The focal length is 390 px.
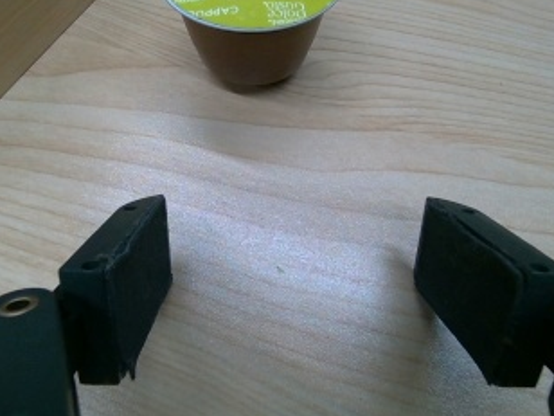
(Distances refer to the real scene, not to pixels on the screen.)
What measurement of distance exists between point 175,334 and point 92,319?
39mm

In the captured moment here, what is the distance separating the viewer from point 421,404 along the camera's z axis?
0.301 ft

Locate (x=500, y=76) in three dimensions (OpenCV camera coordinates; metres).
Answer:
(0.081, -0.048, 0.145)

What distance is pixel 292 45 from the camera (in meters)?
0.114

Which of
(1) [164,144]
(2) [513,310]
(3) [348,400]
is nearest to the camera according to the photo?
(2) [513,310]

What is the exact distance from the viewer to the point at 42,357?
0.047 meters

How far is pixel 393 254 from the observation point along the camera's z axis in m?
0.110

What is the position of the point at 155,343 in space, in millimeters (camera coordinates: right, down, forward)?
(-30, 34, 96)

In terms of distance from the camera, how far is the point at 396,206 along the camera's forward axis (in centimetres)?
11.7

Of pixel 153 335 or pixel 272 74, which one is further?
pixel 272 74

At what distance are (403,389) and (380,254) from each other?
34mm

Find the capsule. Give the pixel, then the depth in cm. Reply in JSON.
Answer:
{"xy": [254, 35], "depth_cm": 10.4}

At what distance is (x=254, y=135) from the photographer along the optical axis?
0.128m

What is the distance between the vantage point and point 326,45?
15.0cm

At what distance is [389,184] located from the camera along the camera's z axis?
0.120 metres

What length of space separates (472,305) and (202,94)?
0.105 m

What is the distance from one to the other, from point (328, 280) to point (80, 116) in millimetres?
98

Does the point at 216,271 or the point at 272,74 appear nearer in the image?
the point at 216,271
